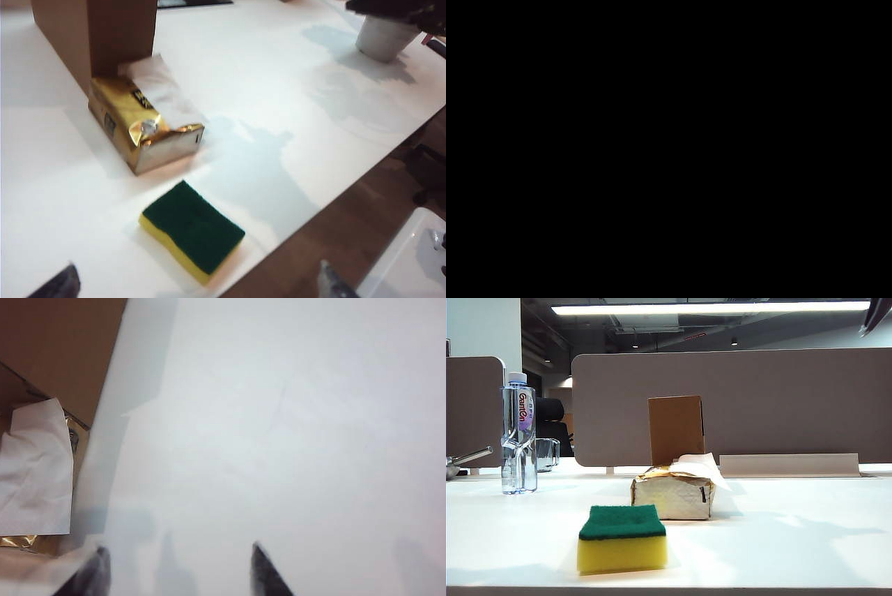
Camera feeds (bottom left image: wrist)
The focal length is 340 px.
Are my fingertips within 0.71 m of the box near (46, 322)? yes
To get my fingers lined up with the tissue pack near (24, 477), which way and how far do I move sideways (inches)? 6.8 in left
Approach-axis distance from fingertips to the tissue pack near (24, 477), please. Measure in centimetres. around 17.8 cm
